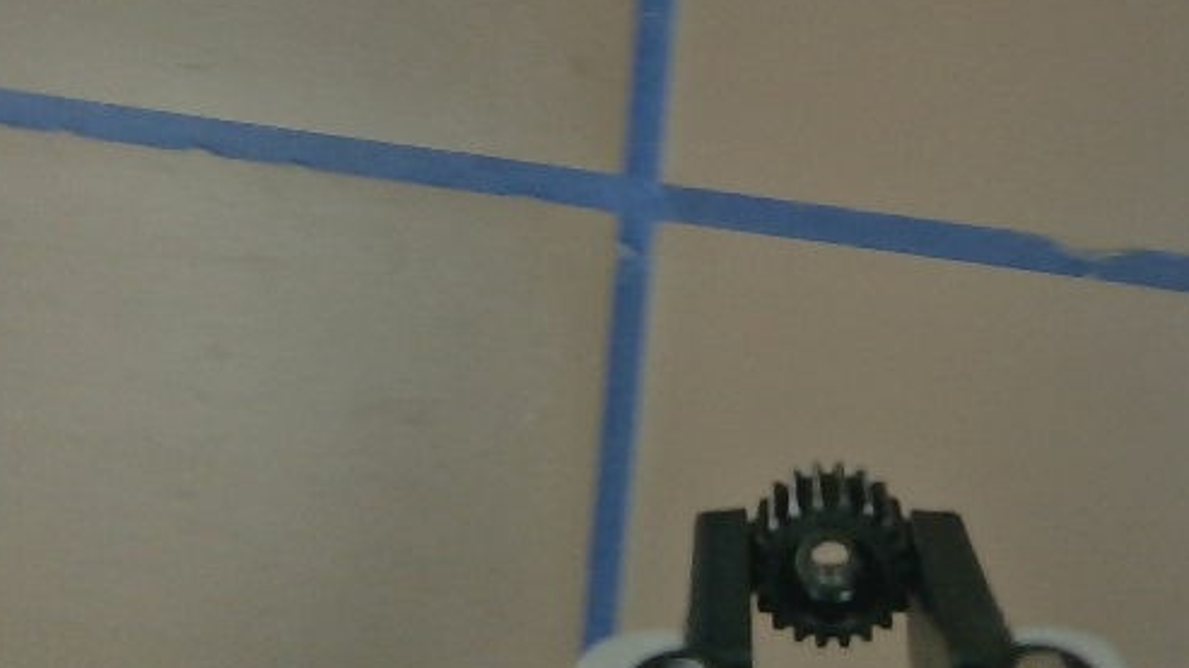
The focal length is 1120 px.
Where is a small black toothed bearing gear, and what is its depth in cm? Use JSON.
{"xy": [833, 565], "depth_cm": 14.0}
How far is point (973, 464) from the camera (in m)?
0.30
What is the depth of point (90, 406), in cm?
31.1
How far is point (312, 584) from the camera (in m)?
0.32
